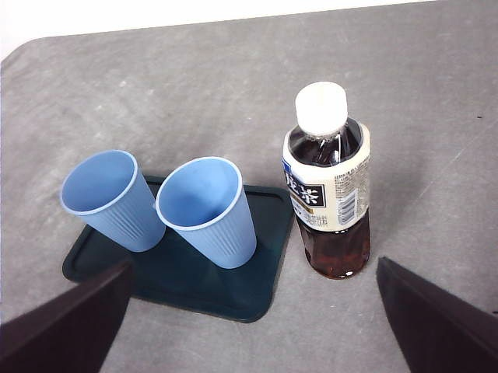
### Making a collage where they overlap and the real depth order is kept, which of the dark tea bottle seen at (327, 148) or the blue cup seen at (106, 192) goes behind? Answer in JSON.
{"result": "the blue cup"}

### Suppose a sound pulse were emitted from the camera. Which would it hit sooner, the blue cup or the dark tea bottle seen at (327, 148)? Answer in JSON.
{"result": "the dark tea bottle"}

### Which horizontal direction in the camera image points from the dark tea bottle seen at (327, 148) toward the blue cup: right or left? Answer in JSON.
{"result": "left"}

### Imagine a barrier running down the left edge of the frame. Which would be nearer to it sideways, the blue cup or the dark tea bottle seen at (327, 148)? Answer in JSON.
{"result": "the blue cup"}

